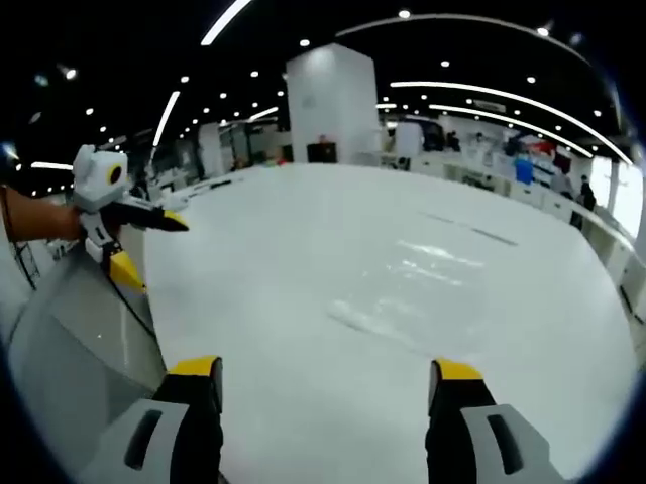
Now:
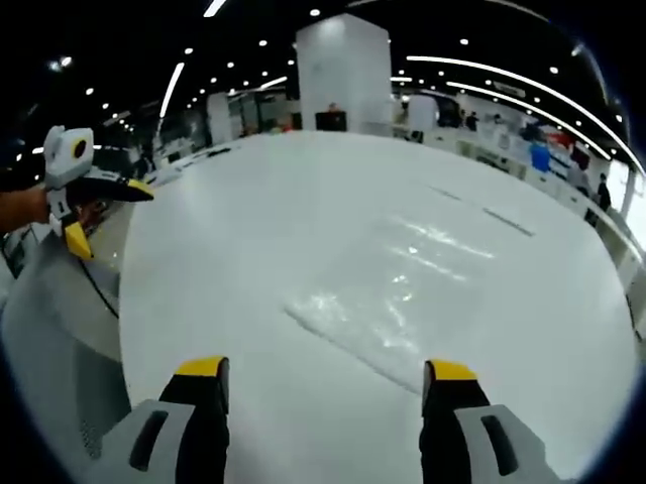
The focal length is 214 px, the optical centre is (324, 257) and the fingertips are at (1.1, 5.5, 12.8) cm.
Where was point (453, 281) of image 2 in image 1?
[454, 294]
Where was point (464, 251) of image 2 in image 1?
[461, 267]
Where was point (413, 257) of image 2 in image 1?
[416, 276]
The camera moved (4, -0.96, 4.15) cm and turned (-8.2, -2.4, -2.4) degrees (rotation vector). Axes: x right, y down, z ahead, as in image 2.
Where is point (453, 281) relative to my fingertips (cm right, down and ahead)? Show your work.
Same point in image 1: (454, 294)
Lens distortion: too large to triangulate
Depth ≈ 20.0 cm
Right of the camera ≈ 14.0 cm
Down from the camera ≈ 2.7 cm
From the fingertips = (right, down, depth) - fingertips = (14.0, 2.7, 20.0) - (1.1, 5.5, 12.8) = (12.9, -2.8, 7.2) cm
Is that point where the fingertips would close? no
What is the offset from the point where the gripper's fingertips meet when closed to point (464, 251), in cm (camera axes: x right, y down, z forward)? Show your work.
Same point in image 1: (461, 267)
Lens distortion: too large to triangulate
Depth ≈ 23.8 cm
Right of the camera ≈ 18.5 cm
Down from the camera ≈ -0.7 cm
From the fingertips = (right, down, depth) - fingertips = (18.5, -0.7, 23.8) - (1.1, 5.5, 12.8) = (17.4, -6.2, 11.0) cm
Is that point where the fingertips would close? no
